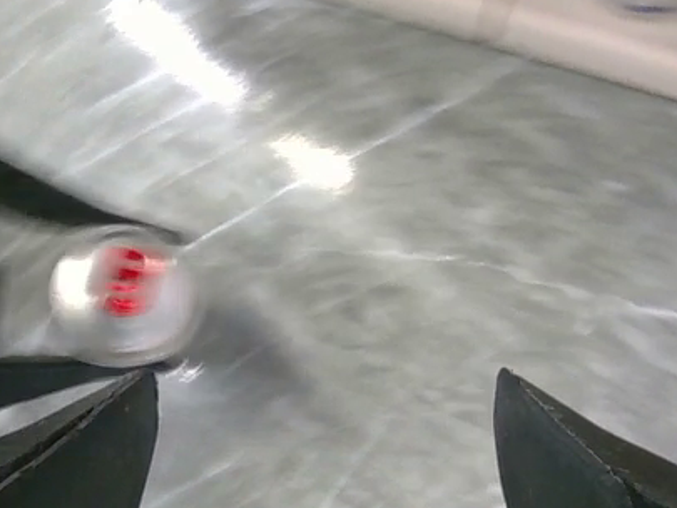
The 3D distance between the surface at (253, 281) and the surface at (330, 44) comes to 15.0 cm.
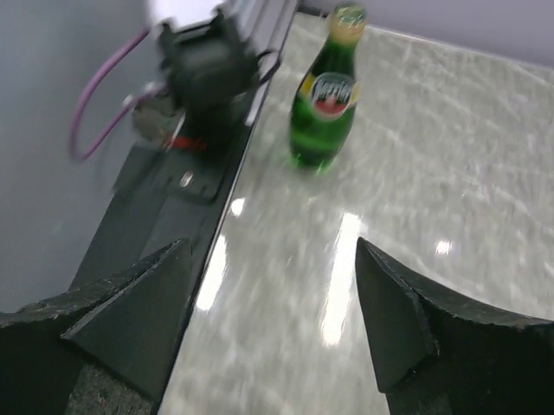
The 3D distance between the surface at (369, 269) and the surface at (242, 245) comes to 26.0 cm.
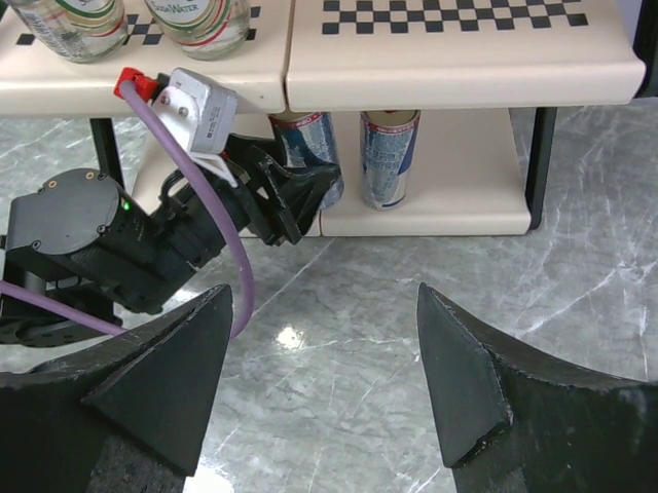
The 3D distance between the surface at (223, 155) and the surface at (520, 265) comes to 33.4 cm.
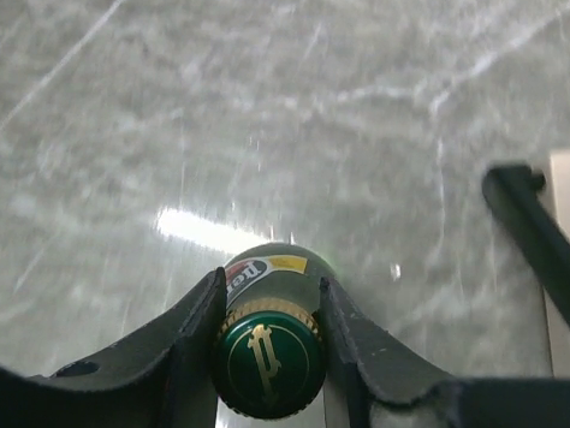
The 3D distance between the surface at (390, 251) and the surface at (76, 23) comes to 26.3 cm.
